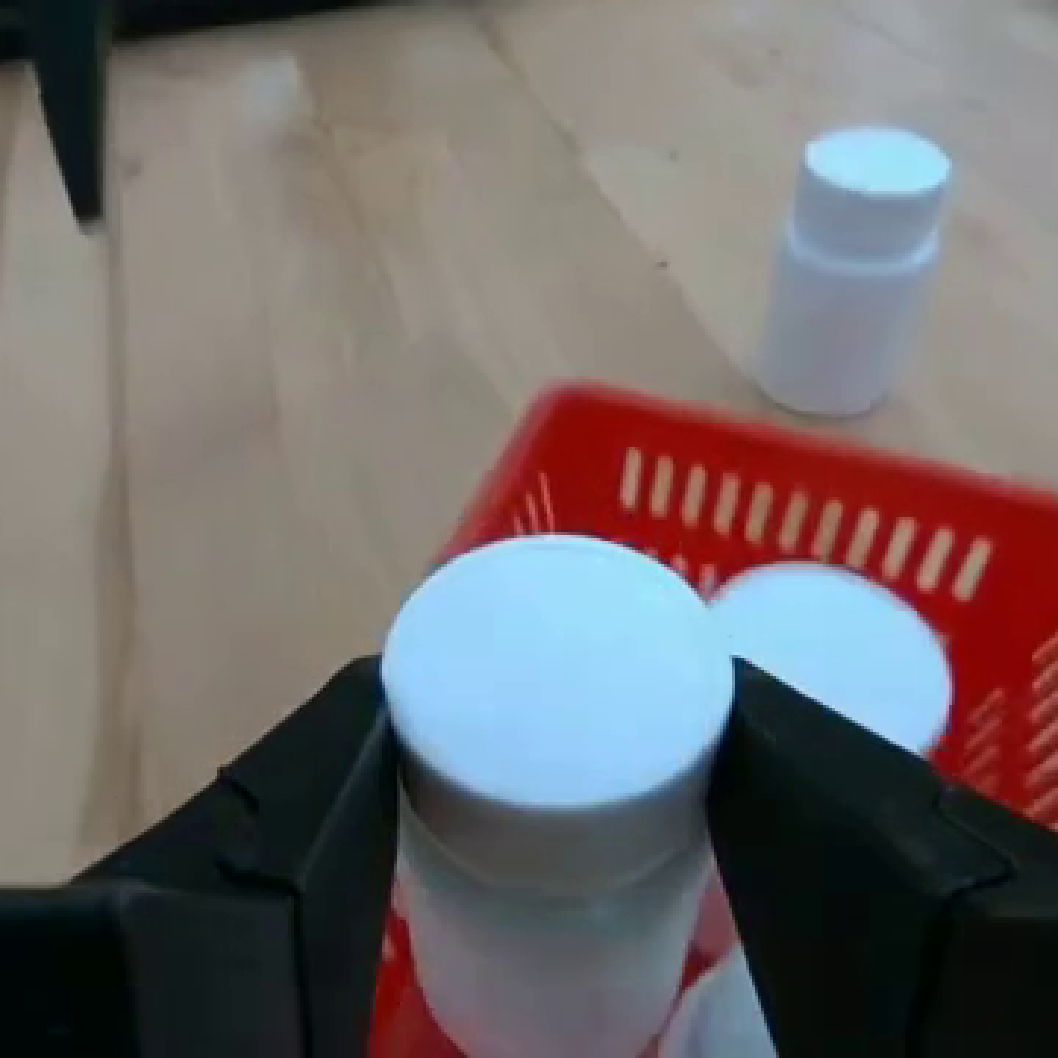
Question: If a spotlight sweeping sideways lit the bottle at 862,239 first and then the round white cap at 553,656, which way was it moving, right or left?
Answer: left

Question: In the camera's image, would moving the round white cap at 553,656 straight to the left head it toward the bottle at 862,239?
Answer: no

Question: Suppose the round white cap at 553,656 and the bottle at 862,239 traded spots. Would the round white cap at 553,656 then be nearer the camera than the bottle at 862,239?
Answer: no

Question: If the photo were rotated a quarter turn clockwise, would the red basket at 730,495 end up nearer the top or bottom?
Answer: bottom

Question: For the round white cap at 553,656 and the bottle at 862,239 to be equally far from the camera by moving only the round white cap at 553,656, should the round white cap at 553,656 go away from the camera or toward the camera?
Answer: away from the camera

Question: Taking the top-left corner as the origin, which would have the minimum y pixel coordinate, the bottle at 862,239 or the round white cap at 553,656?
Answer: the bottle

